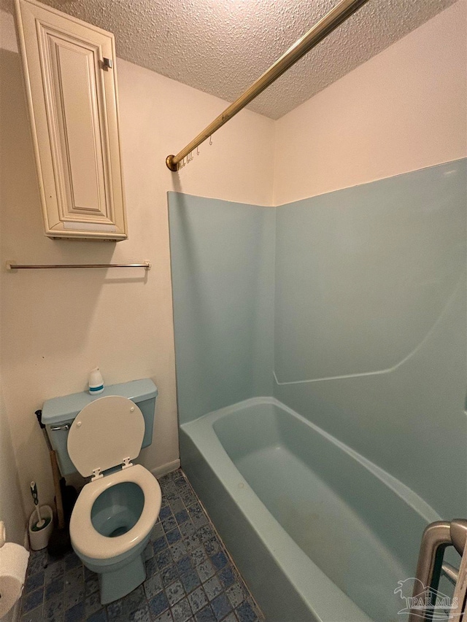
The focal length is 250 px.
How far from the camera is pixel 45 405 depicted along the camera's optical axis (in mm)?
1256

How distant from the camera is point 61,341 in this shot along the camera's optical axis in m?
1.30

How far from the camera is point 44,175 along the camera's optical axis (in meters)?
0.96

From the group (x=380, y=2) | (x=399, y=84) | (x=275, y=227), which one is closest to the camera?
(x=380, y=2)

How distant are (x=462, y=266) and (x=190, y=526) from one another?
1.90m

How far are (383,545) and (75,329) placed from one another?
6.38 ft

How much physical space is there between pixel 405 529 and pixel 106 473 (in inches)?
60.4

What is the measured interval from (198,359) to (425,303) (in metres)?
1.32

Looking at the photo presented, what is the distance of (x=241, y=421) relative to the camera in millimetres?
1926

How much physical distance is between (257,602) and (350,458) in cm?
81

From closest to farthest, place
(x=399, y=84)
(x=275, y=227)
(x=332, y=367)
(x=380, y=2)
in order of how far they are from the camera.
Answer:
(x=380, y=2), (x=399, y=84), (x=332, y=367), (x=275, y=227)

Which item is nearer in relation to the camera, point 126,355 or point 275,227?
point 126,355

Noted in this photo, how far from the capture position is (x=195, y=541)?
4.49 ft

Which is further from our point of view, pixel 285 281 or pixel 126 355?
pixel 285 281

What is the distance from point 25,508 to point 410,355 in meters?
2.14

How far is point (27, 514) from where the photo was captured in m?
1.35

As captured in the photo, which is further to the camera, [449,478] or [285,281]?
[285,281]

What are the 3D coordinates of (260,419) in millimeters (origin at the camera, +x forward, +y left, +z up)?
(1987, -216, -857)

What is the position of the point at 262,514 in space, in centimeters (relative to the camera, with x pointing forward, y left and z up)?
(116, -13, -94)

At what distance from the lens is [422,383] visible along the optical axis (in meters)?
1.19

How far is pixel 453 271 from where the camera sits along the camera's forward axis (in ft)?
3.50

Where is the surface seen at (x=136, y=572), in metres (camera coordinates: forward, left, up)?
(1.19, 0.46, -1.23)

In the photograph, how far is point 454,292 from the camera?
1.07 m
